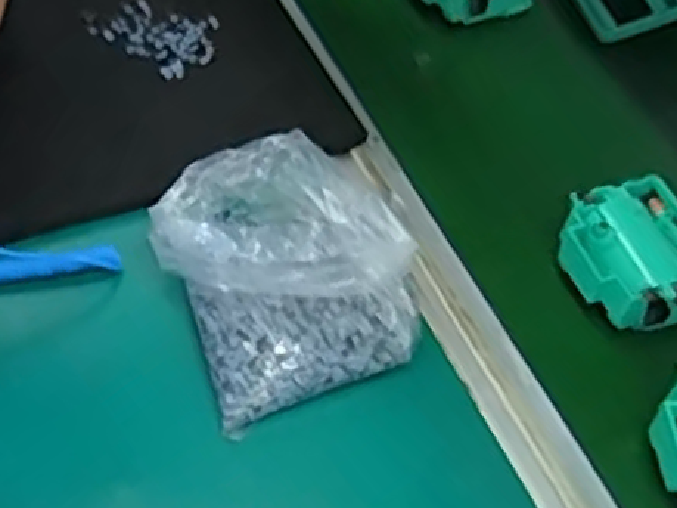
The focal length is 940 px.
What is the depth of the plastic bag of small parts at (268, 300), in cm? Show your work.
Edge pixels: (246, 143), (341, 387)
True span ≈ 13.3 cm
Apparent span = √((341 - 246)² + (387 - 143)²) = 262 px
Depth = focal length · true span / apparent span = 940 · 13.3 / 262 = 47.7 cm
